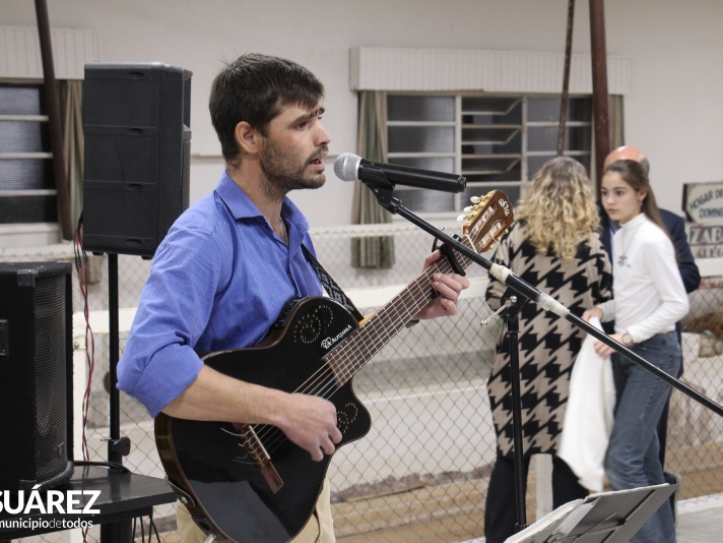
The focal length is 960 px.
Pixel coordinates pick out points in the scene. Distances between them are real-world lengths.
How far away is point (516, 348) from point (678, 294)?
5.23ft

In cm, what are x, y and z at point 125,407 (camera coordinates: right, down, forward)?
(-163, 94, 665)

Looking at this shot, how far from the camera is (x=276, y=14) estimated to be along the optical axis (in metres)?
7.73

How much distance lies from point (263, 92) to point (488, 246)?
2.71ft

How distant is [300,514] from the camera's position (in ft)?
7.49

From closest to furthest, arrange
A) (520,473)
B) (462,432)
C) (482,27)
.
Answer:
(520,473), (462,432), (482,27)

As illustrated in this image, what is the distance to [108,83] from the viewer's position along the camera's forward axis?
282 cm

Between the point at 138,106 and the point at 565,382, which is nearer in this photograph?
the point at 138,106

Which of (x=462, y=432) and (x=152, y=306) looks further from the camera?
(x=462, y=432)

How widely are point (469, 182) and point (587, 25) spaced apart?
1.95 metres

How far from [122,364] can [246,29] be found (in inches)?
234

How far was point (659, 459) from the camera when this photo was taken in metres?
4.34

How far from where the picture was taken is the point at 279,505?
7.37 feet

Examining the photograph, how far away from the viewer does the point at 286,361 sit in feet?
7.35

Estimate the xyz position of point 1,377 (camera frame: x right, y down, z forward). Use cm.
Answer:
(-79, 23, 211)

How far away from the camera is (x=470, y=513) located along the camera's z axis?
20.2 feet

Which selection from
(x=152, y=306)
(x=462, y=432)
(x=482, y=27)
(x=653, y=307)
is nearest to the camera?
(x=152, y=306)

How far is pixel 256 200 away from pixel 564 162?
6.58 ft

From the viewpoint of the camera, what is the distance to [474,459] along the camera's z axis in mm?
6870

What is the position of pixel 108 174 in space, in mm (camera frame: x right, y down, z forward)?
(-760, -291, 2888)

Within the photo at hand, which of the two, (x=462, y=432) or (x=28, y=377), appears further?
(x=462, y=432)

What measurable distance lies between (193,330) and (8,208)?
18.5 ft

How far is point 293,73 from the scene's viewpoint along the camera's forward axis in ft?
7.28
